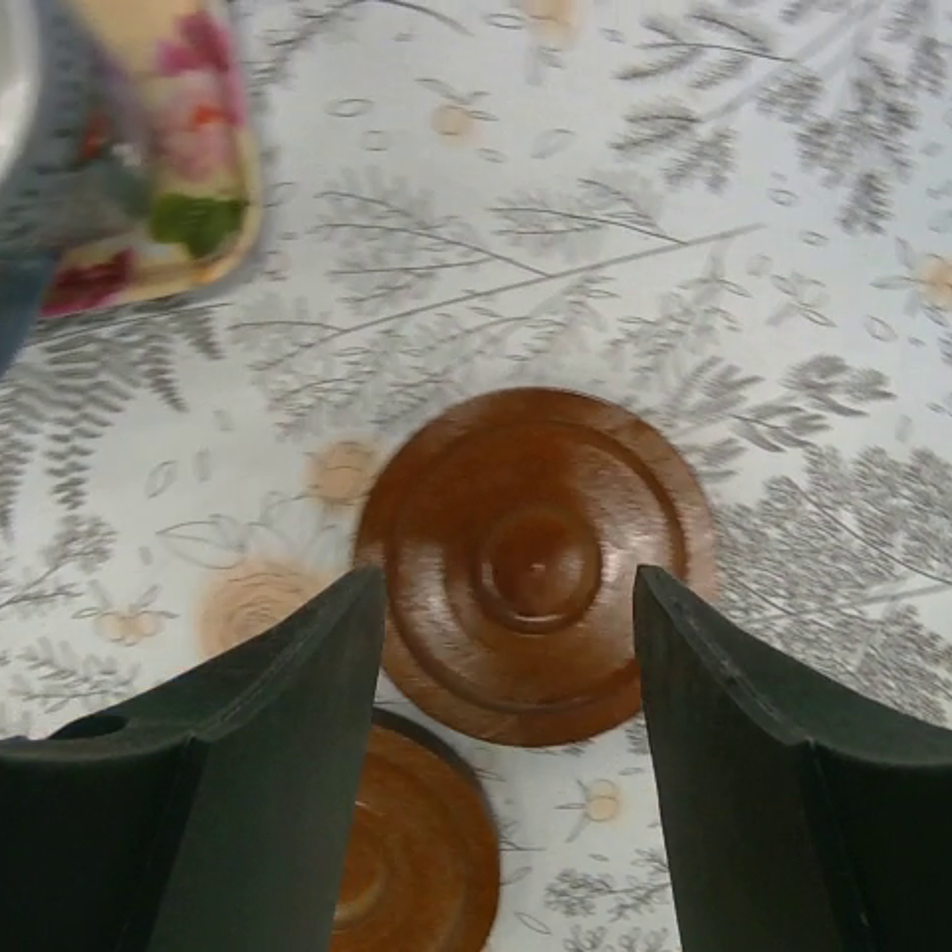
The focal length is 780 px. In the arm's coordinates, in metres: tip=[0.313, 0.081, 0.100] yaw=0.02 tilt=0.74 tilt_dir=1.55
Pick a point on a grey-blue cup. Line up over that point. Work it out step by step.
Grey-blue cup: at (12, 127)
Going straight down, the gripper lands at: (502, 512)
Offset right in the picture ≈ -0.084 m
Offset up in the picture ≈ 0.082 m
Picture right, in the arm's axes = (cos(yaw), sin(yaw)) = (cos(0.02), sin(0.02)) = (1.000, 0.020)
Picture up, in the arm's axes = (-sin(yaw), cos(yaw)) = (-0.020, 1.000)
Move = offset right · picture right + offset up · picture up = -0.084 · (1.000, 0.020) + 0.082 · (-0.020, 1.000) = (-0.086, 0.080) m
Goal = tip + move = (0.313, 0.081) + (-0.086, 0.080) = (0.227, 0.161) m
Length of the move = √((-0.086)² + 0.080²) = 0.117 m
Lined up before moving (within 0.02 m)? 0.117 ≥ 0.02, so no
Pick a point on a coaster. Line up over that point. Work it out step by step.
Coaster: at (510, 524)
Going straight down, the gripper lands at: (502, 512)
Offset right in the picture ≈ 0.003 m
Offset up in the picture ≈ -0.004 m
Picture right, in the arm's axes = (cos(yaw), sin(yaw)) = (cos(0.02), sin(0.02)) = (1.000, 0.020)
Picture up, in the arm's axes = (-sin(yaw), cos(yaw)) = (-0.020, 1.000)
Move = offset right · picture right + offset up · picture up = 0.003 · (1.000, 0.020) + (-0.004) · (-0.020, 1.000) = (0.003, -0.004) m
Goal = tip + move = (0.313, 0.081) + (0.003, -0.004) = (0.316, 0.077) m
Length of the move = √(0.003² + (-0.004)²) = 0.005 m
Lined up before moving (within 0.02 m)? 0.005 < 0.02, so yes
